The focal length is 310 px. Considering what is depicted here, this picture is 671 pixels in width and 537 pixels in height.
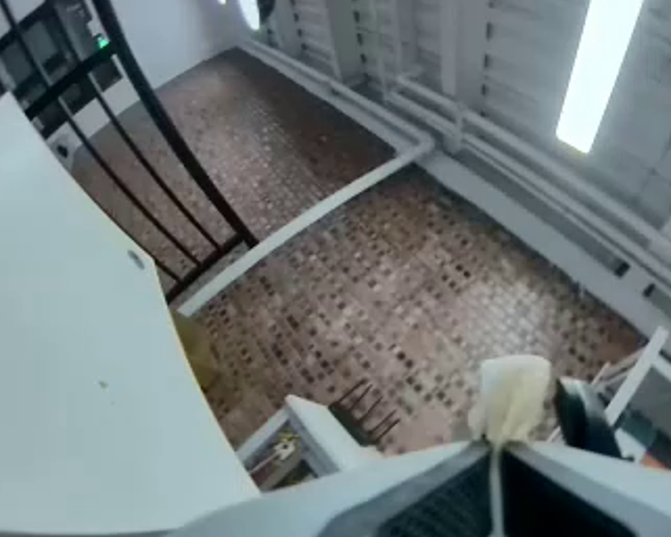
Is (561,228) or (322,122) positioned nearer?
(561,228)

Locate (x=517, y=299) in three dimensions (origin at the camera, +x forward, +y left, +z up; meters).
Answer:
(1.610, -1.030, -0.180)

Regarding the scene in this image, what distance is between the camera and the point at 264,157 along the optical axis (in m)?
2.922

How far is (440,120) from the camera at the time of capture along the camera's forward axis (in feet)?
7.071

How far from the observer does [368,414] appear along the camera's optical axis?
1.563 metres

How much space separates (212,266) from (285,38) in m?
3.751

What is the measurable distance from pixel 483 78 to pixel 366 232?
142.2 centimetres

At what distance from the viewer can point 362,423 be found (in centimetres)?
154.9

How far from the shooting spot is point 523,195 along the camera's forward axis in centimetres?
201.5

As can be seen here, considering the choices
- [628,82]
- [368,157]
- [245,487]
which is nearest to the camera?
[245,487]

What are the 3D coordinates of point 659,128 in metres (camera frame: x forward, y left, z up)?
(0.988, -1.576, 0.816)

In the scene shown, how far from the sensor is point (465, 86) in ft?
6.372

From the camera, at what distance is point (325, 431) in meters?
1.144

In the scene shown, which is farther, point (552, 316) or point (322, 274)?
point (322, 274)

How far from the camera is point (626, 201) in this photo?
1.416m

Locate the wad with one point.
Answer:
(511, 393)

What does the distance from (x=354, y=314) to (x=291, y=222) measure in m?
0.759

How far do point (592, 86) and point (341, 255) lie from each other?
1686 millimetres
